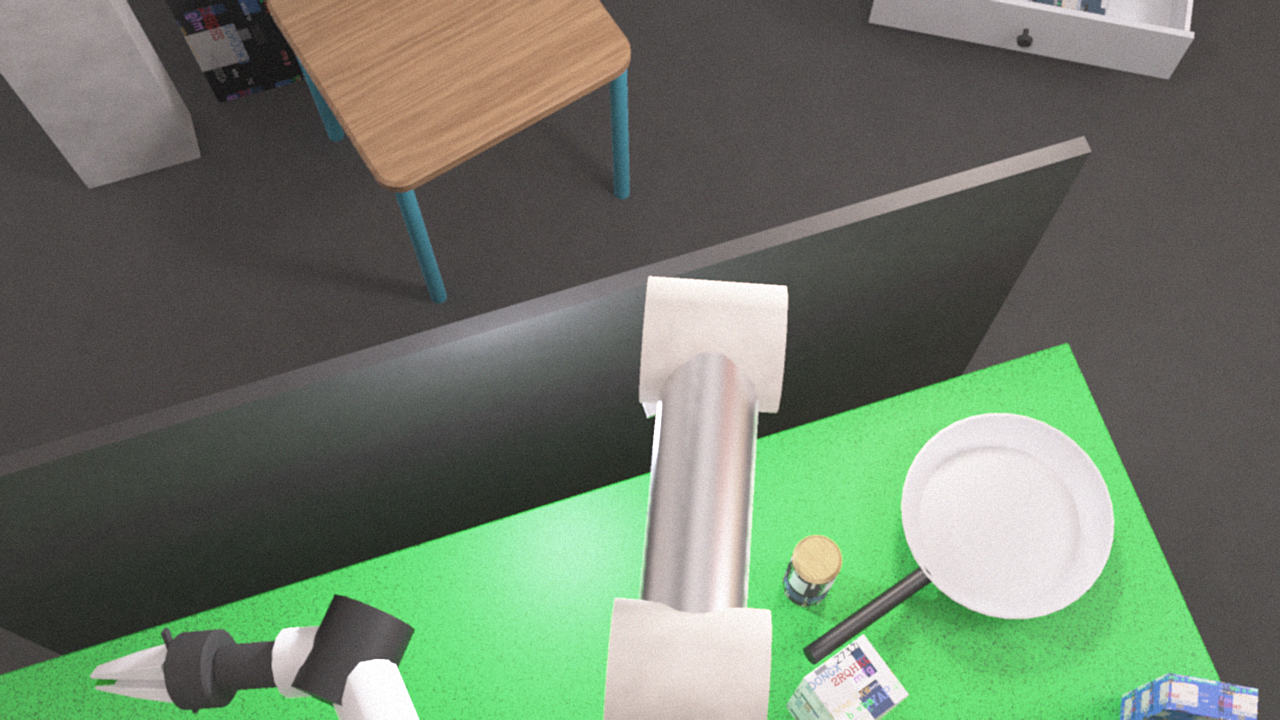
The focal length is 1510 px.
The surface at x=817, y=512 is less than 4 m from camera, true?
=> yes
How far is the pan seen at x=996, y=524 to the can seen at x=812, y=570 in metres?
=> 0.28 m
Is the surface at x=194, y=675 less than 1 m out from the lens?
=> no
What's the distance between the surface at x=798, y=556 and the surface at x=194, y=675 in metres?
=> 0.63 m
